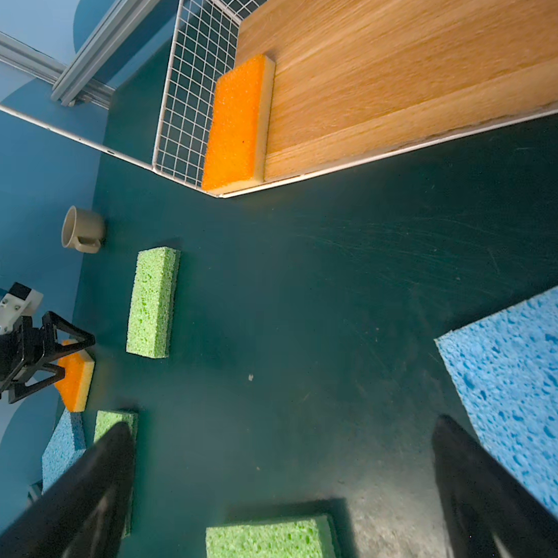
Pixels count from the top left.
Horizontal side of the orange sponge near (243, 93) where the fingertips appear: right
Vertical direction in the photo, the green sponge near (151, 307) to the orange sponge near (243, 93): up.
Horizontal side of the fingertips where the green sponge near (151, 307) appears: left
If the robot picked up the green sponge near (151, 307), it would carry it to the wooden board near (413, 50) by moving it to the right in the frame.
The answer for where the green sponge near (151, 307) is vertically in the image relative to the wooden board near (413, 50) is down.
